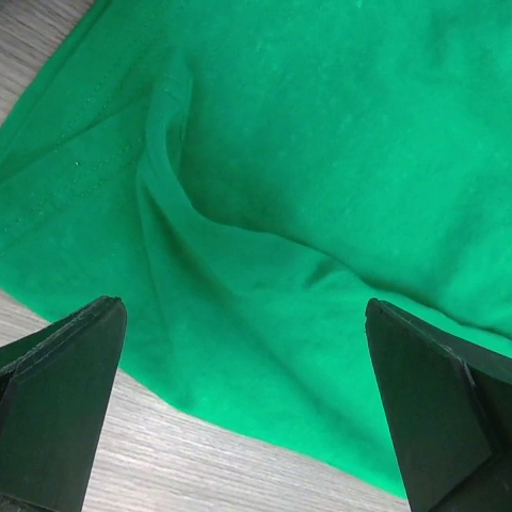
Input: Sideways, where's the bright green cloth t-shirt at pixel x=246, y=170 compared to the fingertips?
Output: right 0.1 cm
Input: Advance the TCP 4.3 cm along its approach direction: would it remain short of the bright green cloth t-shirt?
A. Yes B. No
Output: A
